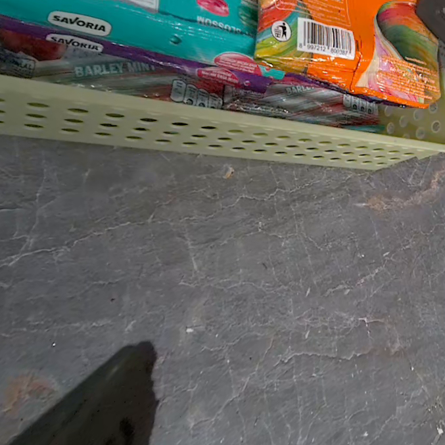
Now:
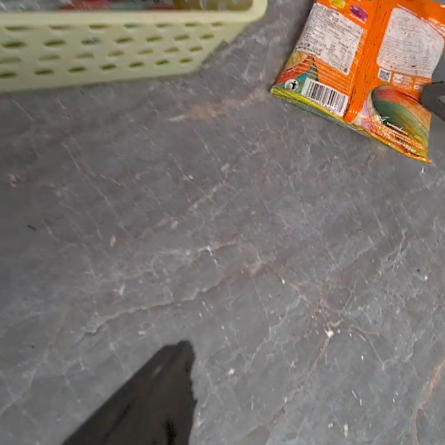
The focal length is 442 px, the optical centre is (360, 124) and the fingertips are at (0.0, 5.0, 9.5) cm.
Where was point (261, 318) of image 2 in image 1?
[393, 395]
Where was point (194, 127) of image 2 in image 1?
[370, 214]
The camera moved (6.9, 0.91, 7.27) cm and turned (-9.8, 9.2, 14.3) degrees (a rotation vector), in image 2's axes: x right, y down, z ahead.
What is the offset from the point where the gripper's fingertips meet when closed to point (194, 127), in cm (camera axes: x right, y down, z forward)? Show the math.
Same point in image 1: (370, 214)
Lens distortion: small
Without the rotation = (370, 214) rotated by (9.8, -9.2, -14.3) degrees = (312, 142)
Parallax in x = 312 - 194 = 118 px
Pixels from centre = 312 - 360 = -48 px
Depth = (focal length · move right - pixels from centre · move ahead) / parallax = (442 · 6.9 - (-48) · 7.27) / 118 = (3049.8 - (-348.96)) / 118 = 3398.76 / 118 = 28.8 cm
Right of the camera = (x - centre x) · depth / focal length = (194 - 360) · 28.8 / 442 = -10.8 cm
Down from the camera = (y - centre y) · depth / focal length = (127 - 124) · 28.8 / 442 = 0.2 cm
From the fingertips = (right, down, depth) - fingertips = (-10.8, 0.2, 28.8) - (0.0, 5.0, 9.5) = (-10.8, -4.8, 19.3) cm
If I closed now, would that point be between the fingertips? no
